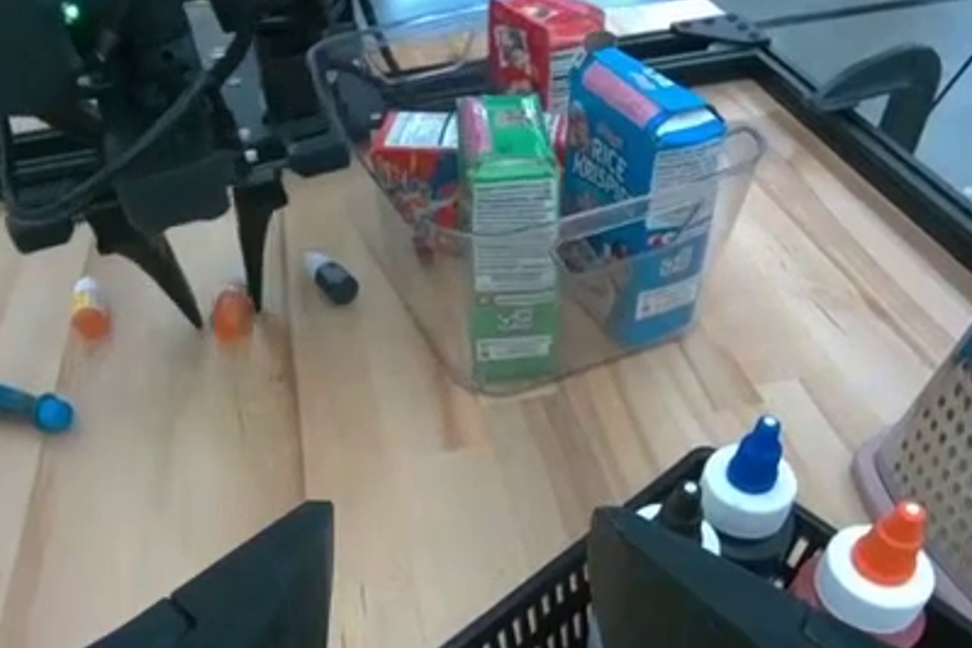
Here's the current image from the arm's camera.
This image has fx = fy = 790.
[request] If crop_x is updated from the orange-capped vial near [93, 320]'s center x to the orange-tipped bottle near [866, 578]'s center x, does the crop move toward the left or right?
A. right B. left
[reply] A
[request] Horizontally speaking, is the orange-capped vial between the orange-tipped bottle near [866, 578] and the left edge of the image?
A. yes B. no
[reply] A
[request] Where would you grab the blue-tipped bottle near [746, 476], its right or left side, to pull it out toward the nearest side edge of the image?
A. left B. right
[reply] B
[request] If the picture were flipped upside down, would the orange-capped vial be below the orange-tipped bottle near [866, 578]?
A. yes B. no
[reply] A
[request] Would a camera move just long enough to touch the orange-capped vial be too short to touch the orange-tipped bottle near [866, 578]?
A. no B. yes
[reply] A
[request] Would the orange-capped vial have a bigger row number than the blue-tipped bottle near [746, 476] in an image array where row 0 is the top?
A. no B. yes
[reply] A
